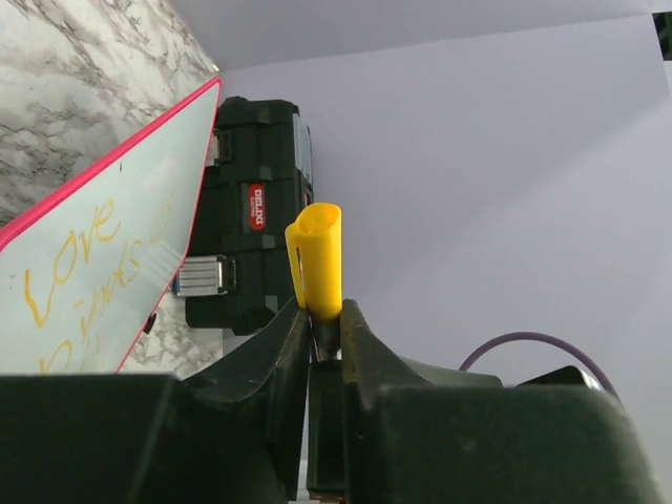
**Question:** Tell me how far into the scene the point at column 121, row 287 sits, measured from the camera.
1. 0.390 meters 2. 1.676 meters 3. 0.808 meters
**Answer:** 1.

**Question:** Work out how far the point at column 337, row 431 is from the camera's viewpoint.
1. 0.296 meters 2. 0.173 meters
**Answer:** 2.

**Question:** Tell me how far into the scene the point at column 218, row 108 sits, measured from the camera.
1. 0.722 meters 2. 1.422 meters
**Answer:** 1.

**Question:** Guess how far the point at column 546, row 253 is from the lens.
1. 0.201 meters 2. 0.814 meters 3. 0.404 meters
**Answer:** 2.

